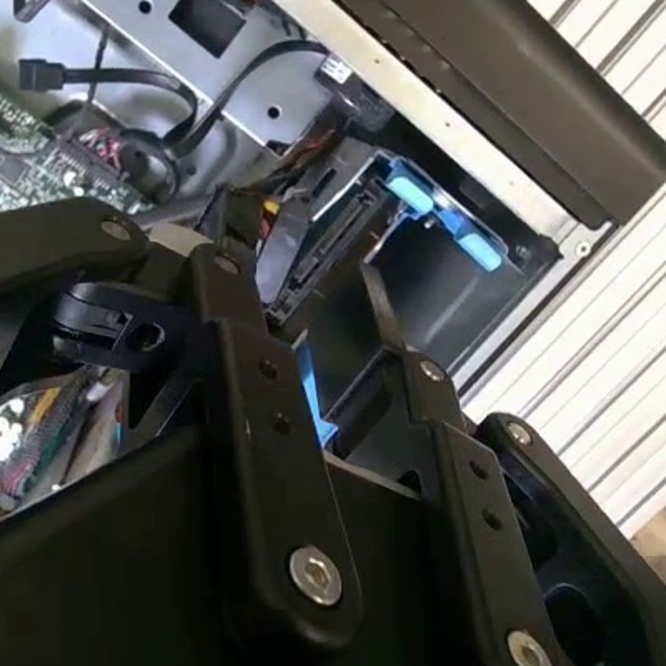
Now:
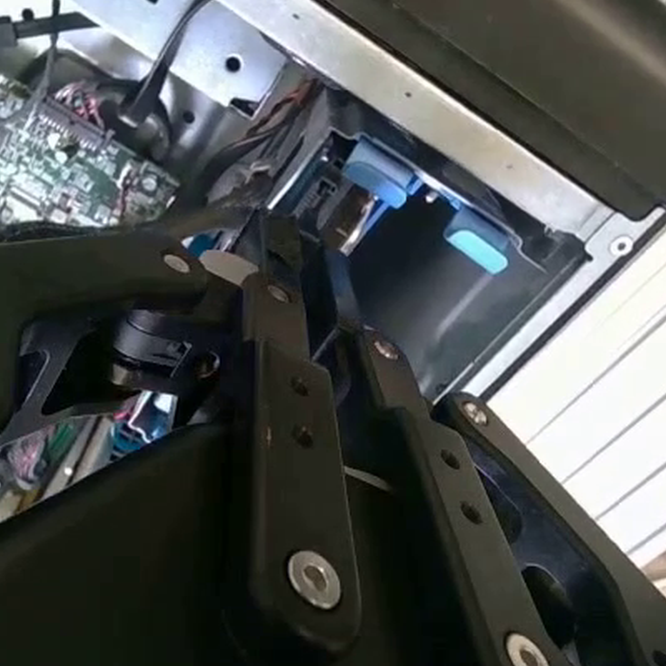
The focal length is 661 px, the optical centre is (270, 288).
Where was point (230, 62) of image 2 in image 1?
[271, 111]
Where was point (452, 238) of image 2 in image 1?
[462, 241]
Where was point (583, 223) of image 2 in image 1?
[558, 230]
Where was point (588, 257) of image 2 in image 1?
[560, 256]
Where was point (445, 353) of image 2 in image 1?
[436, 350]
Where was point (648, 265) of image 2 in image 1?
[556, 323]
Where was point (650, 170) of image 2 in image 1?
[603, 193]
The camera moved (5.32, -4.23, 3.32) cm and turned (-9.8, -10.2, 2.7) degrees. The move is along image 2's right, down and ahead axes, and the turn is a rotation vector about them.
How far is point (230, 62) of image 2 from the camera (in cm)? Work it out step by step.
In image 1: (271, 111)
Lens distortion: small
Without the rotation = (271, 111) rotated by (9.8, 10.2, -2.7) degrees = (382, -24)
Parallax in x = 382 - 230 = 152 px
Pixels from centre = 382 - 270 = 112 px
Depth = (focal length * move right - pixels from centre * move ahead) / parallax = (661 * 5.32 - 112 * 3.32) / 152 = (3516.52 - 371.84) / 152 = 3144.68 / 152 = 20.7 cm
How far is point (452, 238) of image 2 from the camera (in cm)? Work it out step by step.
In image 1: (462, 241)
Lens distortion: small
Without the rotation = (462, 241) rotated by (9.8, 10.2, -2.7) degrees = (601, 104)
Parallax in x = 601 - 452 = 149 px
Pixels from centre = 601 - 270 = 331 px
Depth = (focal length * move right - pixels from centre * move ahead) / parallax = (661 * 5.32 - 331 * 3.32) / 149 = (3516.52 - 1098.92) / 149 = 2417.6 / 149 = 16.2 cm
